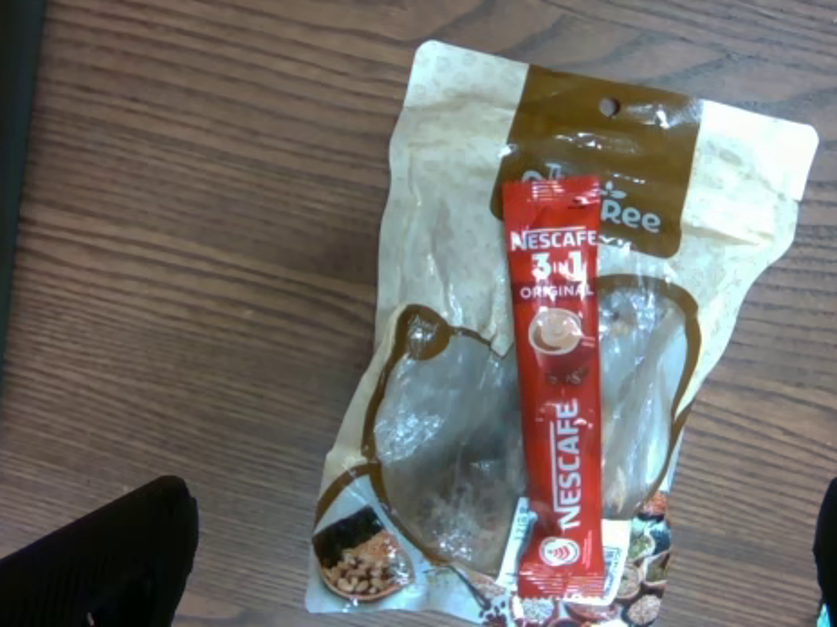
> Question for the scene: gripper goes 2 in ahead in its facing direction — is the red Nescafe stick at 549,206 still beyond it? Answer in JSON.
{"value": true}
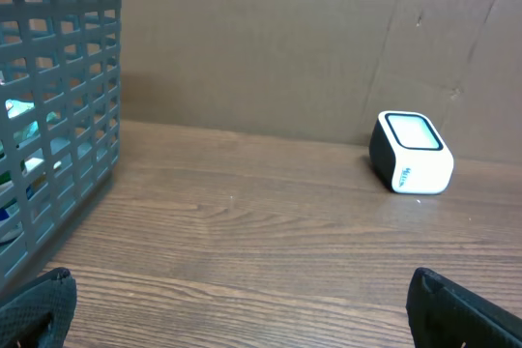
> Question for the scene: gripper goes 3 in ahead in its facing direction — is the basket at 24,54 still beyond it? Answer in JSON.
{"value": true}
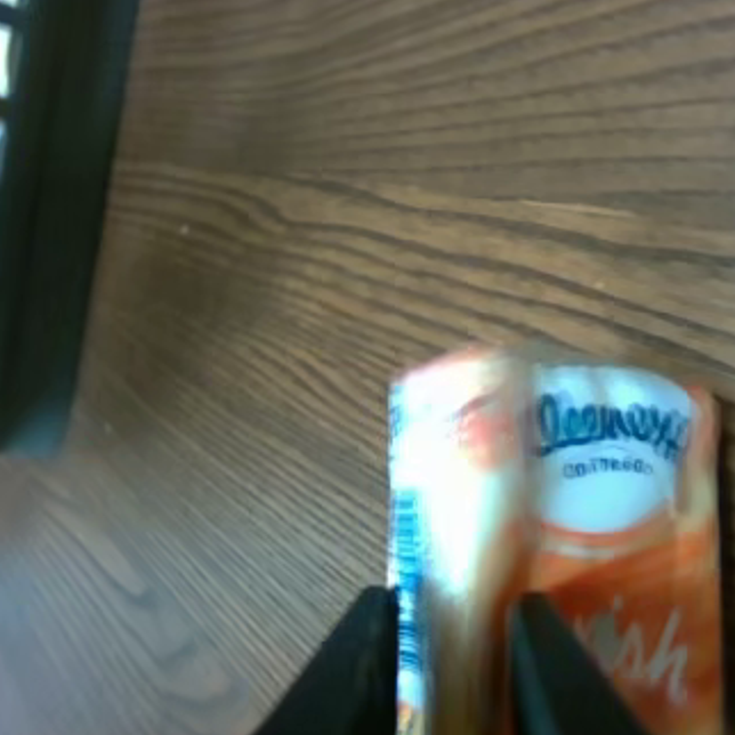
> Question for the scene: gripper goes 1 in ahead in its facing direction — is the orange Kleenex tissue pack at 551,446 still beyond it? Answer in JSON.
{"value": false}
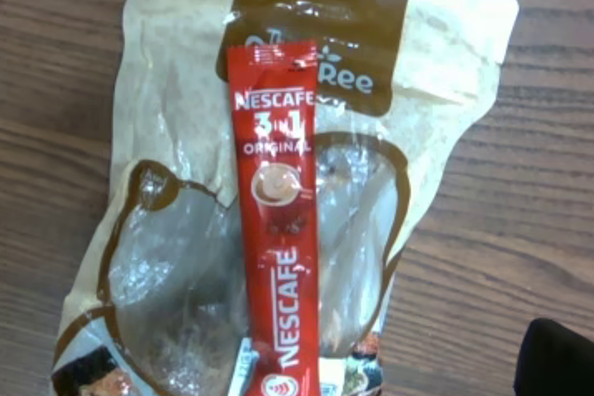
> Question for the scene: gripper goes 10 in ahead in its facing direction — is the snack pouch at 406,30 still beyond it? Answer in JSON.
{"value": false}
